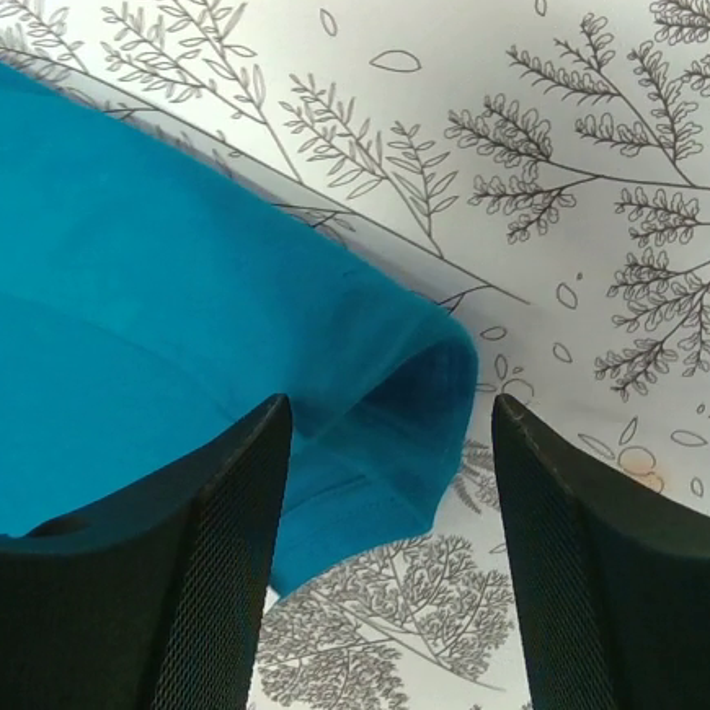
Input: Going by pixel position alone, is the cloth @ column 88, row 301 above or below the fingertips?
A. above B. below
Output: A
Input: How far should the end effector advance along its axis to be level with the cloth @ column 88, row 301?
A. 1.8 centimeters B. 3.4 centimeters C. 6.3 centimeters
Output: B
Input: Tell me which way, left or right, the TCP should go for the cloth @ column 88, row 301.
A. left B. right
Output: A
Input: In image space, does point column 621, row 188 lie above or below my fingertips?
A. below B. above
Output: B
